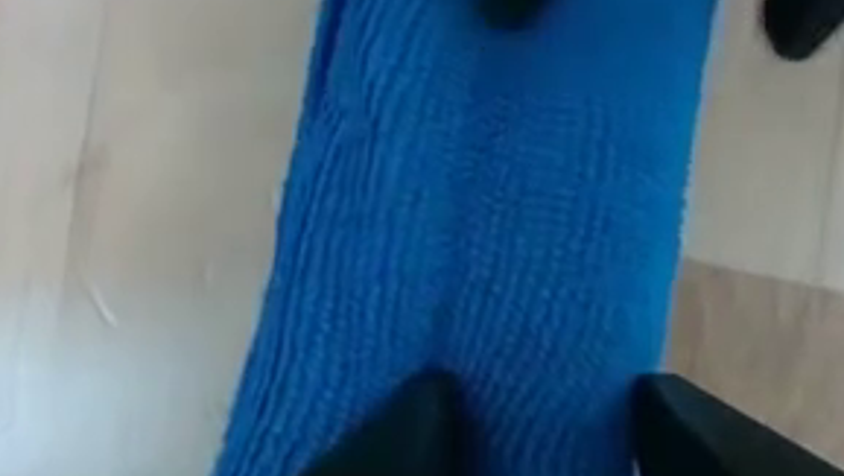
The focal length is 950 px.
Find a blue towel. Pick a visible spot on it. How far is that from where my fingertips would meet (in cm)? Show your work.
Where the fingertips would meet: pixel (534, 421), depth ≈ 11.0 cm
Blue towel: pixel (492, 144), depth ≈ 10.4 cm
Forward = object depth − fingertip depth = 10.4 − 11.0 = -0.6 cm
Right of the fingertips ≈ -0.5 cm
Down from the fingertips ≈ -3.1 cm
Total distance = √(forward² + right² + down²) = √((-0.6)² + (-0.5)² + (-3.1)²) = 3.2 cm
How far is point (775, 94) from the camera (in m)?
0.125
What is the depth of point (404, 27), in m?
0.106
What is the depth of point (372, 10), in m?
0.107
